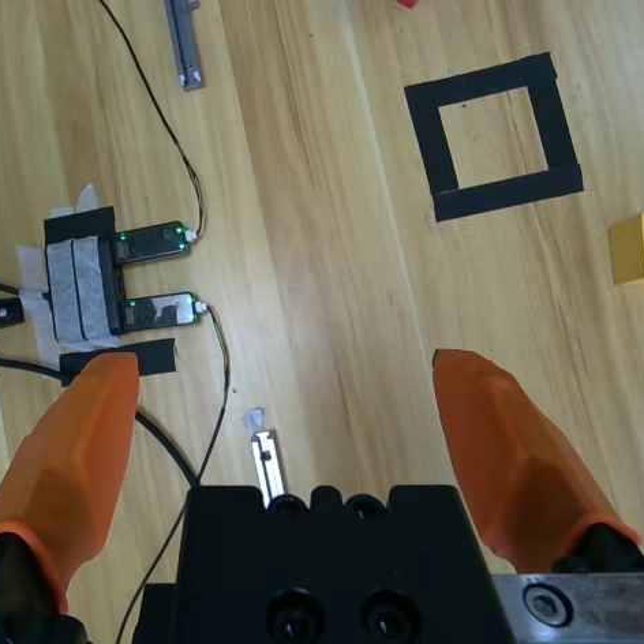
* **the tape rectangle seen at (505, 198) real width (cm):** 10.3
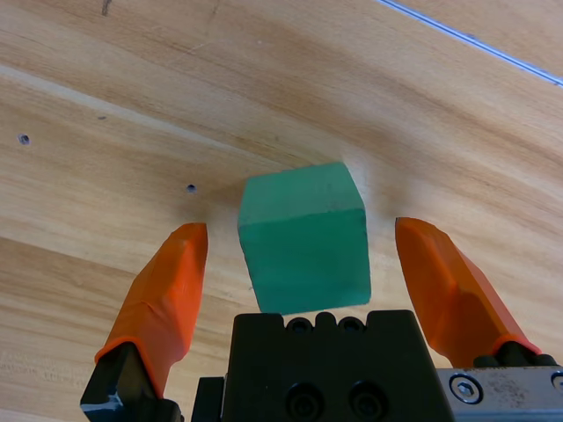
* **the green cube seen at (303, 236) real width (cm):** 4.0
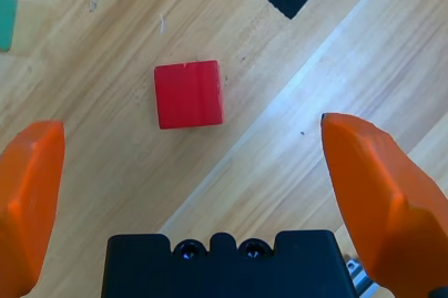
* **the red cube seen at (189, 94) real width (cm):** 4.1
